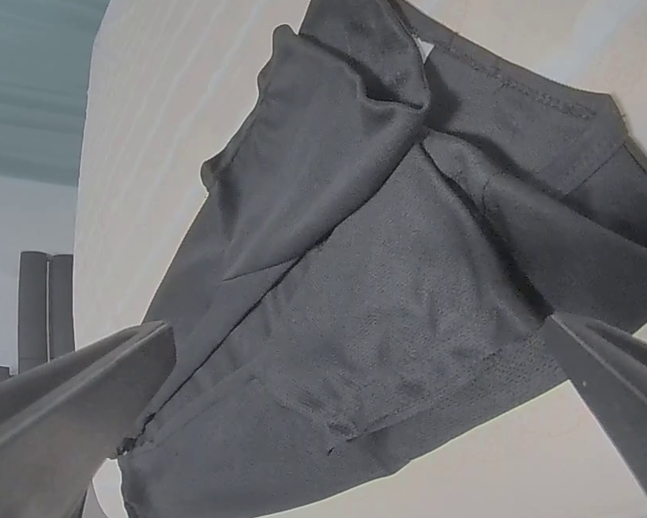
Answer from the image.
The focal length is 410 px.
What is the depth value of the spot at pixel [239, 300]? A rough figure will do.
280 mm

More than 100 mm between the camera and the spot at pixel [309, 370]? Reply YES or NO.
YES

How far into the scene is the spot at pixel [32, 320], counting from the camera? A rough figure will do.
1994 mm

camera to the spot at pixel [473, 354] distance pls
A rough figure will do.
144 mm

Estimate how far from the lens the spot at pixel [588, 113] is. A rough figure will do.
114 mm

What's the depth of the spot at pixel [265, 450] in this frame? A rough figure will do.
255 mm

